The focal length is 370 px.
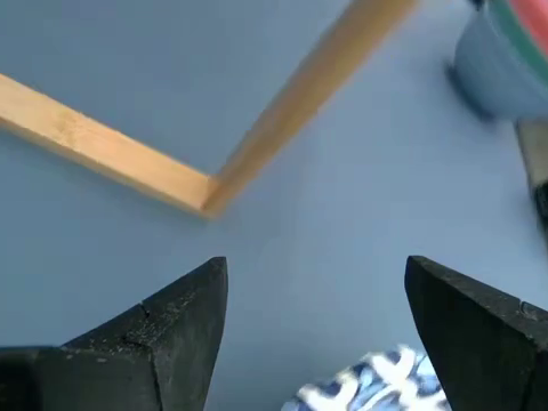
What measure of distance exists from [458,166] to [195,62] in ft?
0.935

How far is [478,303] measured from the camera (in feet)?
0.237

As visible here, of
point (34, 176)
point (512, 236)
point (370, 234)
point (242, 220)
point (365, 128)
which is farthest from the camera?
point (512, 236)

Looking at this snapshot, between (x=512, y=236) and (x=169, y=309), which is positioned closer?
(x=169, y=309)

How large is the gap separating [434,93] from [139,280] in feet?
1.263

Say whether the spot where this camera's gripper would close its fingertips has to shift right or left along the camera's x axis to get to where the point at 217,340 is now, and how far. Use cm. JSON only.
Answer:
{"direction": "left", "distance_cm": 2.7}

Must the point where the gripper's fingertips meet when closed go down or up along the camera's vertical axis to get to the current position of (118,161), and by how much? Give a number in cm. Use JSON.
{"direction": "up", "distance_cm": 4.1}

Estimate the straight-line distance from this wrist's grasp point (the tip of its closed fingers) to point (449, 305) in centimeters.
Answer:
3.8

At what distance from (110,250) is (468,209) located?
329 mm

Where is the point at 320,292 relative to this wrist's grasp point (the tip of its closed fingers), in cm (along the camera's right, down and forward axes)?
(1.4, 3.2, 11.0)

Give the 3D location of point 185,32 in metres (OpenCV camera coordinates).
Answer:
(-0.058, -0.114, 0.246)

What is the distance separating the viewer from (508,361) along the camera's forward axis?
0.064 m

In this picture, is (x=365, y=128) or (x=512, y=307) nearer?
(x=512, y=307)

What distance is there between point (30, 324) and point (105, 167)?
0.072 meters

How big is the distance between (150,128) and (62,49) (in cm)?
5.8

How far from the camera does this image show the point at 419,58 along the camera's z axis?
0.433 meters

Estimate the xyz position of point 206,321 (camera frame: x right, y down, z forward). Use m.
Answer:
(-0.015, 0.026, 0.082)

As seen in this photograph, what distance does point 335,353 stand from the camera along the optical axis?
8.16 inches

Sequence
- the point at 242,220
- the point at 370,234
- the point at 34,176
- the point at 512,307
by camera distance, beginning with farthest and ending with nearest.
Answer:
the point at 370,234, the point at 242,220, the point at 34,176, the point at 512,307

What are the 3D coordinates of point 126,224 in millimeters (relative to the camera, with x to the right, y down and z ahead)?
(-68, 9, 172)

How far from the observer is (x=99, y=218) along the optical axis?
0.168 m

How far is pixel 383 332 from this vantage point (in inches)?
9.22

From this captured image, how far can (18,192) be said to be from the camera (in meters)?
0.155

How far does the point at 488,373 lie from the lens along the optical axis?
2.73 inches

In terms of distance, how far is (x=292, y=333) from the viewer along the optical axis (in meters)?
0.198

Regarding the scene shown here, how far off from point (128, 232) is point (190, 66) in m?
0.119

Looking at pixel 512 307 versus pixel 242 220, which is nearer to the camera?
pixel 512 307
